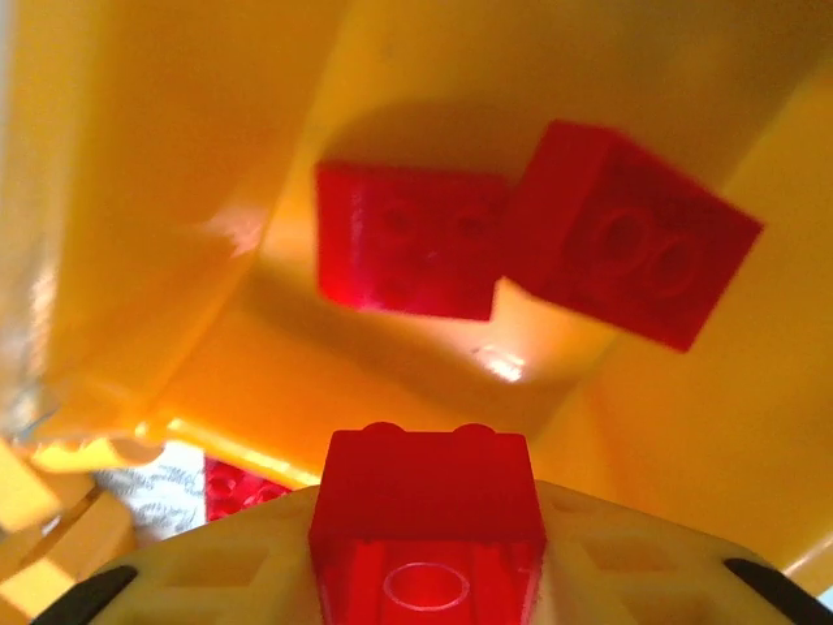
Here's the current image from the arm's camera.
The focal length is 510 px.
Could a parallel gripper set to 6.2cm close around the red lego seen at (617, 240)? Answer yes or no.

Yes

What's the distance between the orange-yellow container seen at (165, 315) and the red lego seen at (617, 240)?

8.9cm

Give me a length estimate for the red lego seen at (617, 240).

4.8cm

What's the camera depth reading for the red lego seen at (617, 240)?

9.8cm

